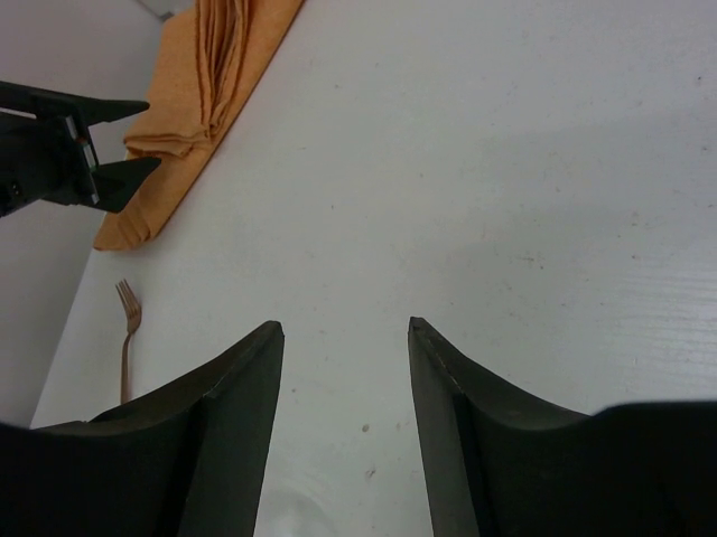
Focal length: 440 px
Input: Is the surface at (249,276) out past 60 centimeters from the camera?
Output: no
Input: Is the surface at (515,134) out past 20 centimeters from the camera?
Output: yes
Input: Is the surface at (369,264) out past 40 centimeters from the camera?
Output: no
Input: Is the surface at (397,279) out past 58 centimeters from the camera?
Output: no
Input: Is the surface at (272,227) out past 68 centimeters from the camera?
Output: no
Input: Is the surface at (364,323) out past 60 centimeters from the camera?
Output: no
